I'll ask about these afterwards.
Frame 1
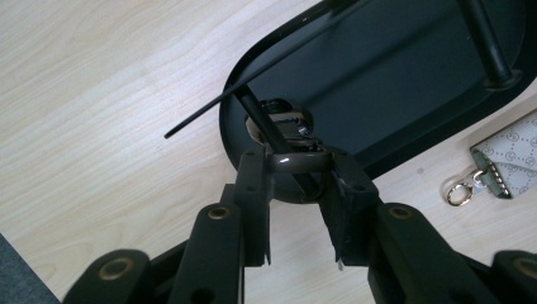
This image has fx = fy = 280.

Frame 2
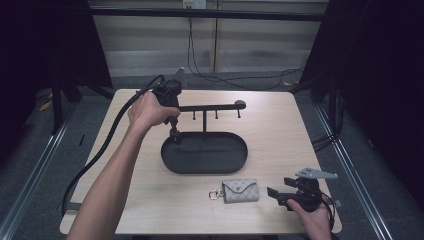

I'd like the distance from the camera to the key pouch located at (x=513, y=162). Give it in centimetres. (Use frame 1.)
About 24.7 cm
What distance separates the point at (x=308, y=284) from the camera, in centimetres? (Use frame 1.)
About 30.1 cm
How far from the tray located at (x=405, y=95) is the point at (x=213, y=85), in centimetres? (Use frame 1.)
About 17.9 cm
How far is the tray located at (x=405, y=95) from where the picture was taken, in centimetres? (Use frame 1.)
About 25.6 cm
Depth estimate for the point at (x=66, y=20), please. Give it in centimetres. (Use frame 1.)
About 23.7 cm
